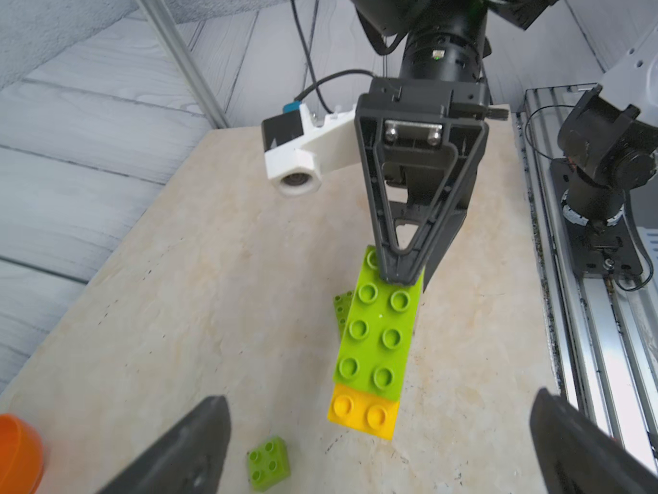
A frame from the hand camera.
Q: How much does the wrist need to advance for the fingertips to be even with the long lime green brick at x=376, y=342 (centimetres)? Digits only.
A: 4.9
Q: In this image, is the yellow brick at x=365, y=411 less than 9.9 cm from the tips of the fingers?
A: Yes.
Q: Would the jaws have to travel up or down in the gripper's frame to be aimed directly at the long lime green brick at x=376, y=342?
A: down
